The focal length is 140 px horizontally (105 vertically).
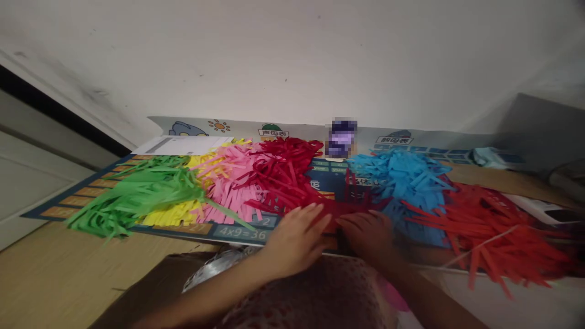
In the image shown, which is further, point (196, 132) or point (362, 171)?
point (196, 132)

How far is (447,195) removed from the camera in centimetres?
39.6

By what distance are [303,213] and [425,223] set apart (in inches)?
12.58

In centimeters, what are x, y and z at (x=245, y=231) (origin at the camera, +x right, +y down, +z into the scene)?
(-12.1, 21.5, 34.5)

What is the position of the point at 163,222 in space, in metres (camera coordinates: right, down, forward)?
(-0.327, 0.190, 0.356)

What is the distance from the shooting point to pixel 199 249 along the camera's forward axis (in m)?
0.961

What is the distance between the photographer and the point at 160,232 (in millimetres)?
347

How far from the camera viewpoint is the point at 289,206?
1.265 feet

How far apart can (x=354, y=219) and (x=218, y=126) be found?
26.10 inches

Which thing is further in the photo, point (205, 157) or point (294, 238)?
point (205, 157)

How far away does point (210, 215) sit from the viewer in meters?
0.372

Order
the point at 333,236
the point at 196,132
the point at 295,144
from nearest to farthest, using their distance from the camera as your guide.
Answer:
the point at 333,236, the point at 295,144, the point at 196,132

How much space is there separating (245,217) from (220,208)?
0.248 feet

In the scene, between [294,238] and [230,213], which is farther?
[230,213]

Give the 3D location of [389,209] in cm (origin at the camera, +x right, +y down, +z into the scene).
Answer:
(25.0, 16.0, 38.7)

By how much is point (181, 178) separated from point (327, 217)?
0.423 meters

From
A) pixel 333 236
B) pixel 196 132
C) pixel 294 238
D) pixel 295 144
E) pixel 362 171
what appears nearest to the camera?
pixel 294 238

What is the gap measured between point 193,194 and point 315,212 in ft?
1.042

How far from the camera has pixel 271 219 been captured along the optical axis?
1.212ft

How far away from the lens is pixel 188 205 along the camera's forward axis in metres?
0.383

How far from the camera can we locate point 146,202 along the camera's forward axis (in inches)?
13.89

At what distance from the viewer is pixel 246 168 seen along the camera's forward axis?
0.475m

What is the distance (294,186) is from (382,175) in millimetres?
297
